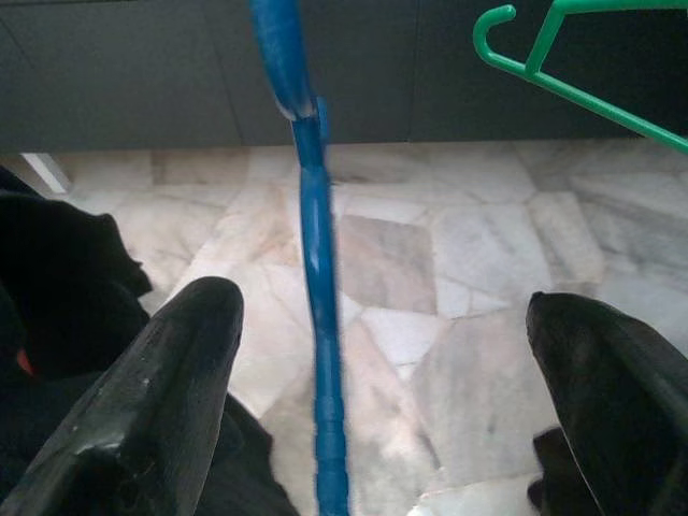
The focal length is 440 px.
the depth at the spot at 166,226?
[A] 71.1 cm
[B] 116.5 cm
B
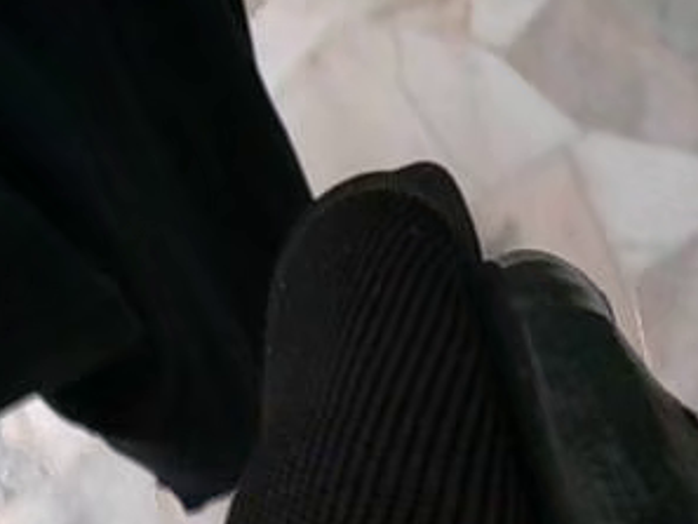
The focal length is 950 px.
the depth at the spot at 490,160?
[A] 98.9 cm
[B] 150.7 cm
A
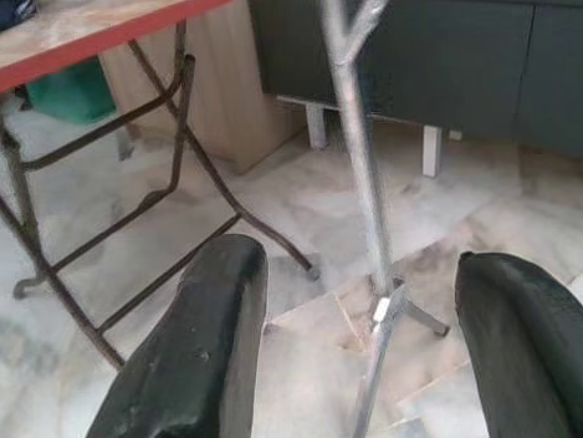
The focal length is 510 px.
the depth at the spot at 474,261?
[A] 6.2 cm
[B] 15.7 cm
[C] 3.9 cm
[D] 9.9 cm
D
